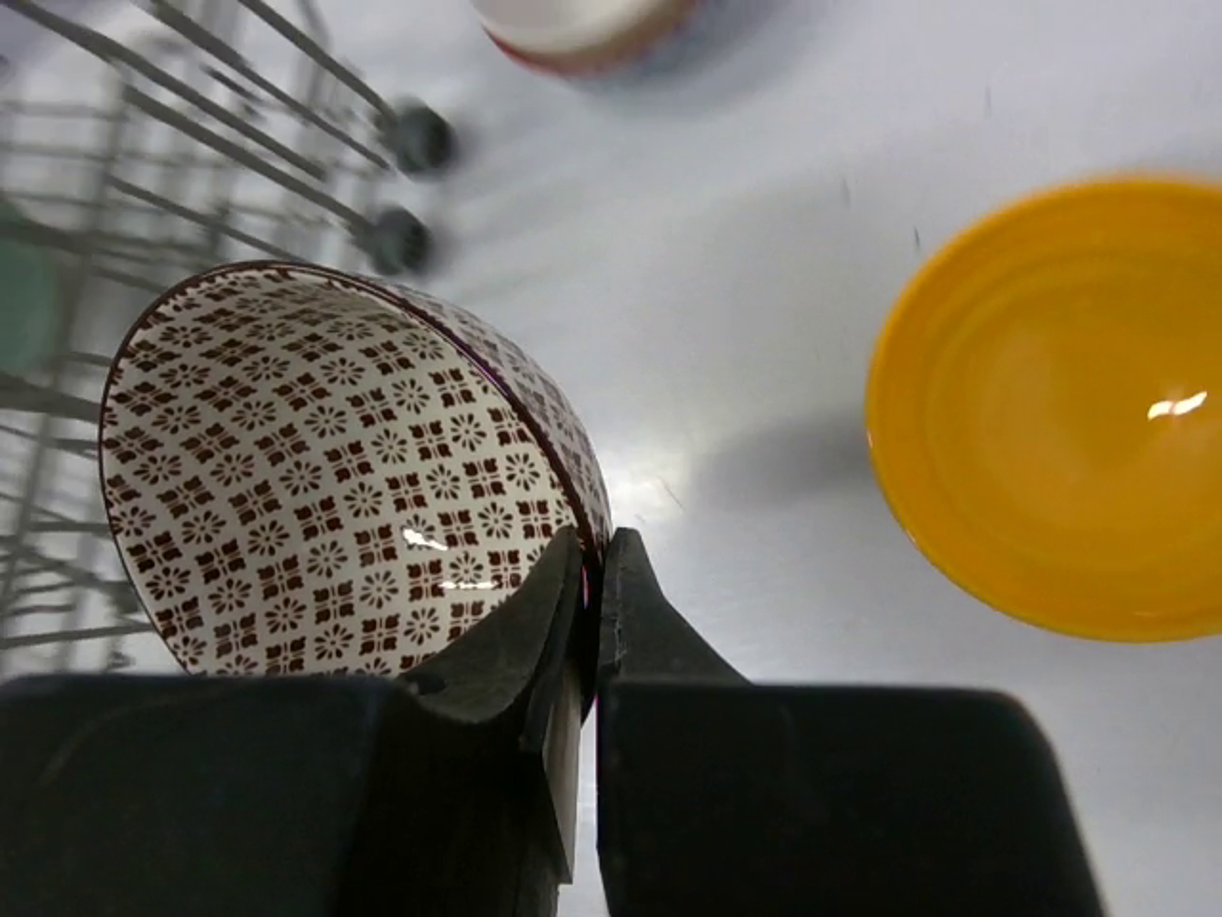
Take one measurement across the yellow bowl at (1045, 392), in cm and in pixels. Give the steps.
True span ≈ 11.9 cm
Opposite edges: (1044, 195), (1044, 625)
Span in the image = 625 − 195 = 430 px
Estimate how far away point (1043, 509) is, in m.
0.238
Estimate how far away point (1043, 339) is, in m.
0.240
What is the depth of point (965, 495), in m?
0.232
